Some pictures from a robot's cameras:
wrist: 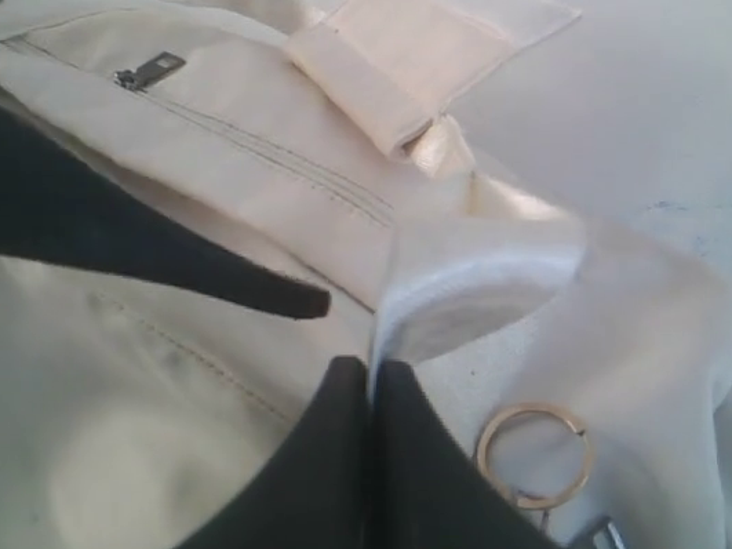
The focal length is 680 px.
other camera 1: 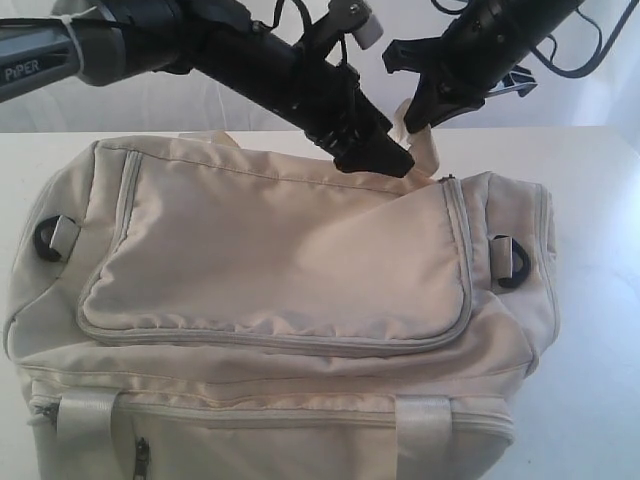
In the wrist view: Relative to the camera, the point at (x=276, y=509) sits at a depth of 7.4 cm.
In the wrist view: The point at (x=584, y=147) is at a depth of 31.0 cm.
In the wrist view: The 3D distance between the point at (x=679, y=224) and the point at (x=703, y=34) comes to 8.5 cm.
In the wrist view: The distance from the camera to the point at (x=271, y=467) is 8.3 cm.
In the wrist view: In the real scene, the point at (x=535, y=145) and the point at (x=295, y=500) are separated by 27.0 cm, point to point.
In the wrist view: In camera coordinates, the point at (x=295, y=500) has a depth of 7.6 cm.
